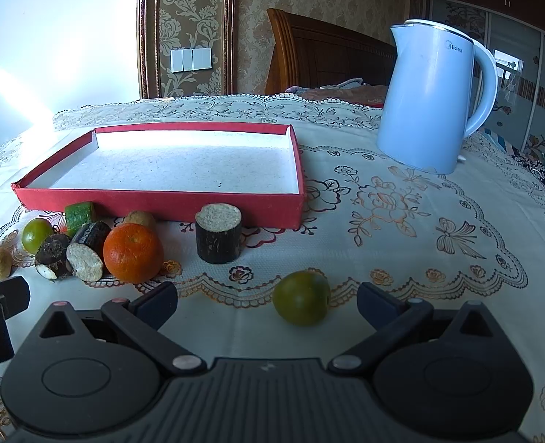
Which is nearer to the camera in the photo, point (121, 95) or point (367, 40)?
point (121, 95)

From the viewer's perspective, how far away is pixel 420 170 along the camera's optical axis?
0.37m

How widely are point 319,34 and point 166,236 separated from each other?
148.1 centimetres

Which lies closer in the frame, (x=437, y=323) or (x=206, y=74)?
(x=437, y=323)

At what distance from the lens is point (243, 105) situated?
0.58 metres

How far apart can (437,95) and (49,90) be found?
108.9cm

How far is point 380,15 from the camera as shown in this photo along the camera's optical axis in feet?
5.32

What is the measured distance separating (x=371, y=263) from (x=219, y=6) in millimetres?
1122

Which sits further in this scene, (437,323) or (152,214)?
(152,214)

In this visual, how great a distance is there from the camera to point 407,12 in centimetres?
182.5

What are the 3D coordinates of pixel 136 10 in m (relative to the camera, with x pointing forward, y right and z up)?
(0.637, -0.462, 0.722)

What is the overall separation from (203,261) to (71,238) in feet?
0.38

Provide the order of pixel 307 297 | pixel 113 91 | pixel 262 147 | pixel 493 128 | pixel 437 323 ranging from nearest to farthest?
pixel 437 323 < pixel 307 297 < pixel 262 147 < pixel 113 91 < pixel 493 128

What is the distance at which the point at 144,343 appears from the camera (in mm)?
61

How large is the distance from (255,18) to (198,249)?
125.5cm

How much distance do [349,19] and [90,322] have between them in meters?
2.03

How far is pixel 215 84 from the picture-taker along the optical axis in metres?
1.01

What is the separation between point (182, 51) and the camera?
83.4 cm

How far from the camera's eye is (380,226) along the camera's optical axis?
24.5cm

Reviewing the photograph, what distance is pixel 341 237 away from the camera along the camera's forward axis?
0.23 metres

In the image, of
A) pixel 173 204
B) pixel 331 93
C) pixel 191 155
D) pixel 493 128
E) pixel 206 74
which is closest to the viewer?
pixel 173 204

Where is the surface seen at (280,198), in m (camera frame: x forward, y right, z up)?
(0.211, 0.006, 0.018)

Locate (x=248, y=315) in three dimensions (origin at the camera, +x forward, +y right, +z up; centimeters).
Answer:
(16.3, -1.5, -5.9)
